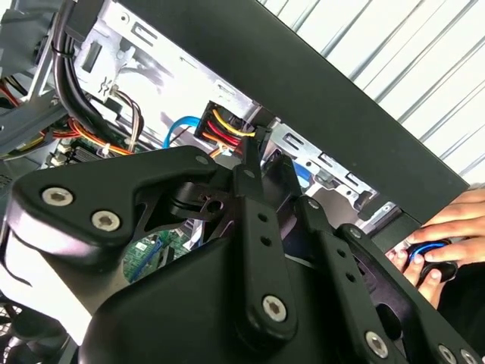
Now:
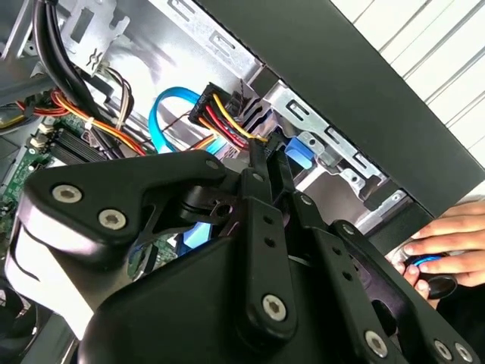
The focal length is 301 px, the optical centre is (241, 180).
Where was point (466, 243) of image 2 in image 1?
[465, 229]
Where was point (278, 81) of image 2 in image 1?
[275, 118]
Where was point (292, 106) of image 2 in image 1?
[288, 138]
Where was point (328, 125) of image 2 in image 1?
[321, 152]
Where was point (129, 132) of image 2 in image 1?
[140, 145]
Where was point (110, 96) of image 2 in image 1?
[120, 113]
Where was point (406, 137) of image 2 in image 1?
[392, 159]
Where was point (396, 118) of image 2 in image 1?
[382, 143]
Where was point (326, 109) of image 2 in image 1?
[317, 138]
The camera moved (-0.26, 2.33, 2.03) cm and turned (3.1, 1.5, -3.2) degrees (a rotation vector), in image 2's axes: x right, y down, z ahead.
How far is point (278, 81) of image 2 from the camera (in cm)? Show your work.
Match in image 1: (275, 118)
Lens distortion: small
Without the rotation = (275, 118) rotated by (-3.1, -1.5, 3.2) degrees = (270, 137)
Shift in y = 137 - 81 = 56 px
Pixels from centre = 137 - 180 = -43 px
Depth = (focal length * move down - pixels from centre * move ahead) / shift = (301 * 2.33 - (-43) * 2.03) / 56 = (701.33 - (-87.29)) / 56 = 788.62 / 56 = 14.1 cm
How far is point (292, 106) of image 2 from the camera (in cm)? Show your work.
Match in image 1: (288, 138)
Lens distortion: small
Without the rotation = (288, 138) rotated by (-3.1, -1.5, 3.2) degrees = (282, 157)
Shift in y = 157 - 106 = 51 px
Pixels from centre = 157 - 180 = -23 px
Depth = (focal length * move down - pixels from centre * move ahead) / shift = (301 * 2.33 - (-23) * 2.03) / 51 = (701.33 - (-46.69)) / 51 = 748.02 / 51 = 14.7 cm
